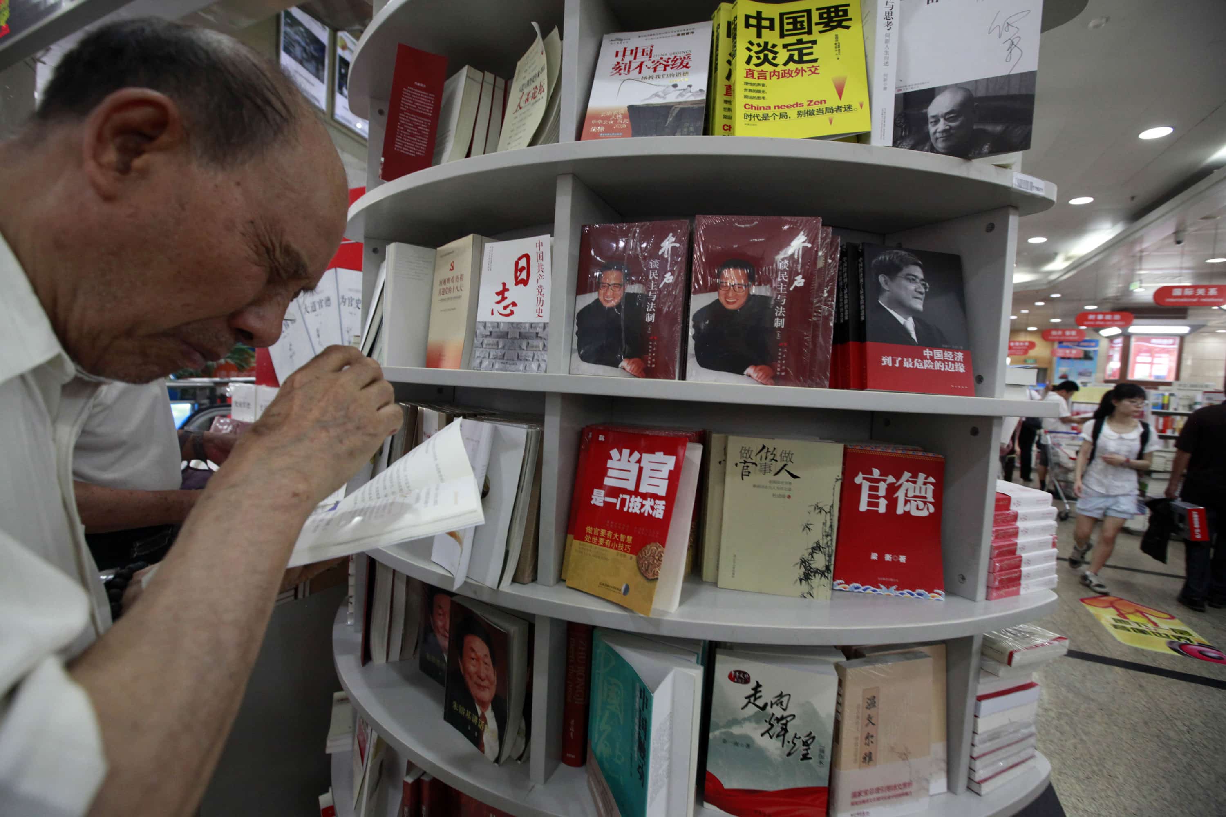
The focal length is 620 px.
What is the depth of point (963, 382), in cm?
89.8
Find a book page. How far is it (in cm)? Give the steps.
Position in the image: (399, 503)
Opposite edges: (291, 555), (470, 467)
Span in pixels = sqrt((470 - 291)**2 + (555 - 467)**2) = 199 px
True span ~ 21.9 cm
Depth = focal length * true span / span in pixels = 620 * 21.9 / 199 = 68.2 cm
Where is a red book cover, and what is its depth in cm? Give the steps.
Position in the image: (628, 514)
Opposite edges: (620, 603), (635, 429)
Span in pixels = sqrt((635 - 620)**2 + (603 - 429)**2) = 175 px
True span ~ 23.8 cm
Depth = focal length * true span / span in pixels = 620 * 23.8 / 175 = 84.3 cm
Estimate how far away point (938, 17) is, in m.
0.842
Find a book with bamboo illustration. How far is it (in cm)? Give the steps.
Position in the image: (780, 516)
Opposite edges: (776, 594), (784, 438)
Span in pixels = sqrt((784 - 776)**2 + (594 - 438)**2) = 156 px
True span ~ 22.8 cm
Depth = focal length * true span / span in pixels = 620 * 22.8 / 156 = 90.6 cm
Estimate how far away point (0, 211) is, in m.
0.504
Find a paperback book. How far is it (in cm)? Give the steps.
Position in the image: (630, 300)
Opposite edges: (622, 376), (640, 222)
Span in pixels = sqrt((640 - 622)**2 + (376 - 222)**2) = 155 px
True span ~ 21.9 cm
Depth = focal length * true span / span in pixels = 620 * 21.9 / 155 = 87.6 cm
